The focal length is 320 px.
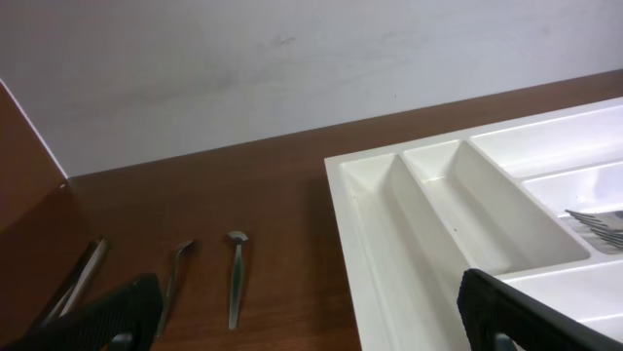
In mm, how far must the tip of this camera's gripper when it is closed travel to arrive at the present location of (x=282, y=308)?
217

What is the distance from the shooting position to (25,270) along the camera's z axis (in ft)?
1.379

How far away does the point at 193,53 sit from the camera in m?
0.547

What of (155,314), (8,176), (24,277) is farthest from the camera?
(8,176)

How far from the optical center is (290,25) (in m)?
0.531

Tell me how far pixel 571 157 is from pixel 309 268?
0.359 metres

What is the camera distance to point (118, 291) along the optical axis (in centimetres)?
7.7

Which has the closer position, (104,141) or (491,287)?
(491,287)

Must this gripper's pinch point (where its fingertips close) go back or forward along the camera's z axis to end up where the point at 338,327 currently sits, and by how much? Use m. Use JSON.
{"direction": "forward", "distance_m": 0.171}

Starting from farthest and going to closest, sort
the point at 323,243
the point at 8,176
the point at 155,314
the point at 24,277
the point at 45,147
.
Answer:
the point at 45,147
the point at 8,176
the point at 24,277
the point at 323,243
the point at 155,314

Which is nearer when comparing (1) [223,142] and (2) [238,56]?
(2) [238,56]

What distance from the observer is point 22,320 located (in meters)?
0.345

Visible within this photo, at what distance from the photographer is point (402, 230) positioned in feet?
1.150

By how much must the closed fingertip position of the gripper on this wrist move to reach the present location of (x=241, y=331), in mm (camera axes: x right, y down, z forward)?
(-62, 104, 185)

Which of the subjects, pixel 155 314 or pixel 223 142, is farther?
pixel 223 142

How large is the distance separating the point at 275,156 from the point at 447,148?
28.4cm

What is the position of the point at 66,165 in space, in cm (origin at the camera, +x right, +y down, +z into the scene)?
(-50.8, -2.3, 64.5)

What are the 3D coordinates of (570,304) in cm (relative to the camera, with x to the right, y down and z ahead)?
(18.4, 9.2, 22.4)

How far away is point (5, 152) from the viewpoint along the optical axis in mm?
545

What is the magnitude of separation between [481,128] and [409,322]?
26.2 centimetres

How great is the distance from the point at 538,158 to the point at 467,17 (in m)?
0.282

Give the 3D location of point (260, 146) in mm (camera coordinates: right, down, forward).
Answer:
(-101, -57, 607)

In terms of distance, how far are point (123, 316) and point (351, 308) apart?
0.232 meters

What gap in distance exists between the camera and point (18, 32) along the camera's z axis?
0.522 metres

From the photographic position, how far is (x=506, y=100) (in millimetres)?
566

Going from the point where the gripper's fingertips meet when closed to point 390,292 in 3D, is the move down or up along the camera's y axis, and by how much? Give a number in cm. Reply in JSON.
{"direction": "down", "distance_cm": 7.3}

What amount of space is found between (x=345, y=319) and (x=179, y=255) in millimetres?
222
